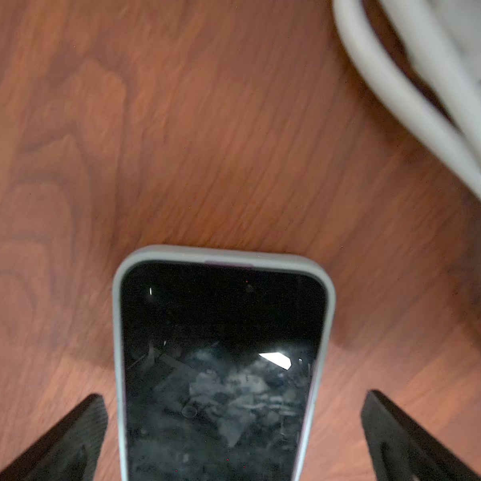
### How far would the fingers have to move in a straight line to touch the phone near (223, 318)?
Around 2.7 centimetres, I'd say.

